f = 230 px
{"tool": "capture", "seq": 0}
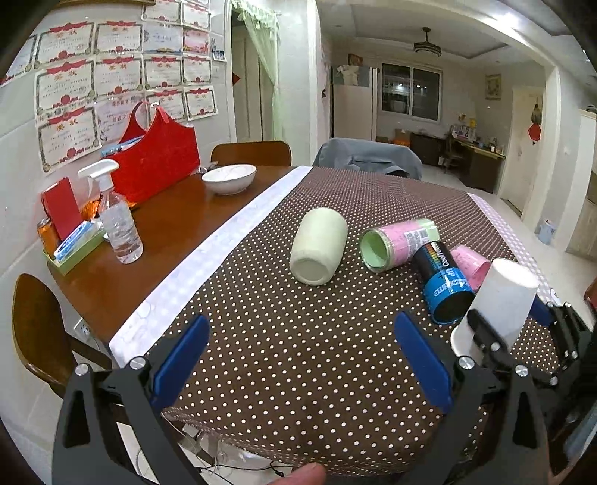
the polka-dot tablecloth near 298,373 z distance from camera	21cm
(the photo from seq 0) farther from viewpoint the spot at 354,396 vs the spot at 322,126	The spot at 322,126
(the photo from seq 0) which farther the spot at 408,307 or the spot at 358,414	The spot at 408,307
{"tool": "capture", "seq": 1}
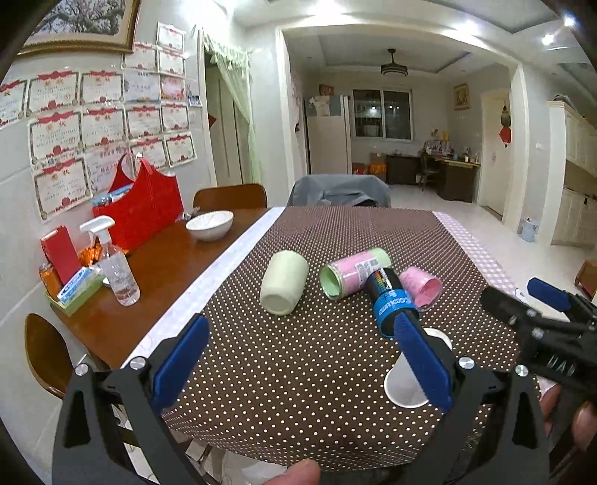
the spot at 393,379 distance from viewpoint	23cm
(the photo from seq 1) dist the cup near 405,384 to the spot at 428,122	555cm
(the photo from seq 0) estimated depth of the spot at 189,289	32cm
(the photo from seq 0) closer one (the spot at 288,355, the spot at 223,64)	The spot at 288,355
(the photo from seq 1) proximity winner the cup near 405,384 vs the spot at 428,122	The cup near 405,384
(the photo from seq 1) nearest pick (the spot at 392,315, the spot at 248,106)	The spot at 392,315
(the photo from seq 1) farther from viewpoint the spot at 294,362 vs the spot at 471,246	The spot at 471,246
